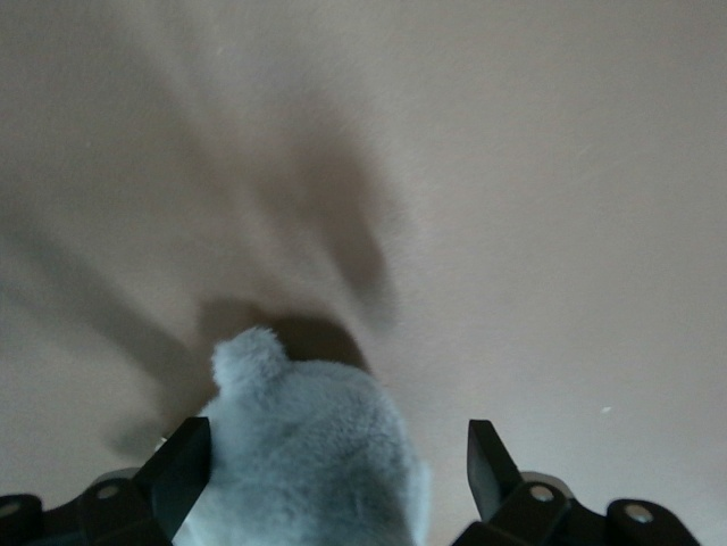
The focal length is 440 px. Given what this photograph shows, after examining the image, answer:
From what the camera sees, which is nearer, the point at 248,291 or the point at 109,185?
the point at 109,185

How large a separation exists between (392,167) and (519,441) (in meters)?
0.183

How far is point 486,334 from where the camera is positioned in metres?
0.196

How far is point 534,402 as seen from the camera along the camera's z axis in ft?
0.761

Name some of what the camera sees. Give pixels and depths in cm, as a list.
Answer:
- plush toy (312, 455): 13.6 cm

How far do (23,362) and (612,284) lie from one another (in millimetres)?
234

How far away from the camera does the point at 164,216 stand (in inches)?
5.17

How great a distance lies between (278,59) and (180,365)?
0.359 ft

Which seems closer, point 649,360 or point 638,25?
point 638,25

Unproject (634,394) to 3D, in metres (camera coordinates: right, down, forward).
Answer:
(0.156, 0.068, 0.255)

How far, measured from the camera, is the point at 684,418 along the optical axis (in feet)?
0.944

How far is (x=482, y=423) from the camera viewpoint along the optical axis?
0.473 ft

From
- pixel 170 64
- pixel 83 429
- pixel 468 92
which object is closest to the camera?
pixel 170 64

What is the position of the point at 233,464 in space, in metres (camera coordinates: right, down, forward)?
(-0.042, 0.059, 0.139)

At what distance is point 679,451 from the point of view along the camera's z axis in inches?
12.28

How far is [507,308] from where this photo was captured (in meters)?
0.191

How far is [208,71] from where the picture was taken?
11.5cm
